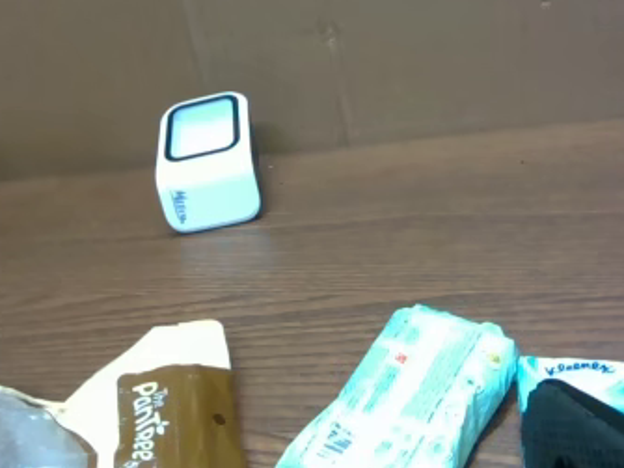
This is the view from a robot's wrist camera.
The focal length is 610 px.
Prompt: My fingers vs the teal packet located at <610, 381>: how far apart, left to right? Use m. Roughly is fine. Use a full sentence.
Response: Lining my fingers up with the teal packet located at <610, 381> takes a sideways move of 0.16 m to the right.

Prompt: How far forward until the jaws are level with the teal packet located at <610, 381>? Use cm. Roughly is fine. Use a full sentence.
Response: Along where the gripper points, the separation between its tips and the teal packet located at <610, 381> is 13 cm.

